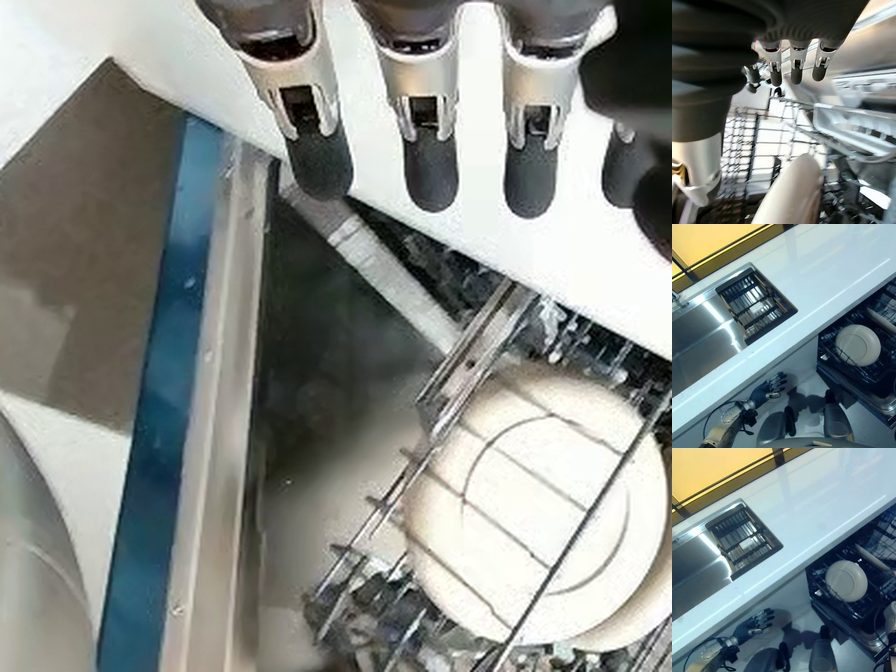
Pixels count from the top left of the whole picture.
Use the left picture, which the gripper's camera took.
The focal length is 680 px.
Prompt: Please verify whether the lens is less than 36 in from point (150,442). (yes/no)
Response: Yes.

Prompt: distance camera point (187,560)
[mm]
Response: It's 416 mm away.

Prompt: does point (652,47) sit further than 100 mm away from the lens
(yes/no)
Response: No.

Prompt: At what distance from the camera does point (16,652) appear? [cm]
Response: Roughly 22.7 cm.

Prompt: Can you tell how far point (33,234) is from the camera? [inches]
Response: Somewhere near 28.9 in.

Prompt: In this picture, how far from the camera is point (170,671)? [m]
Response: Maybe 0.386 m.

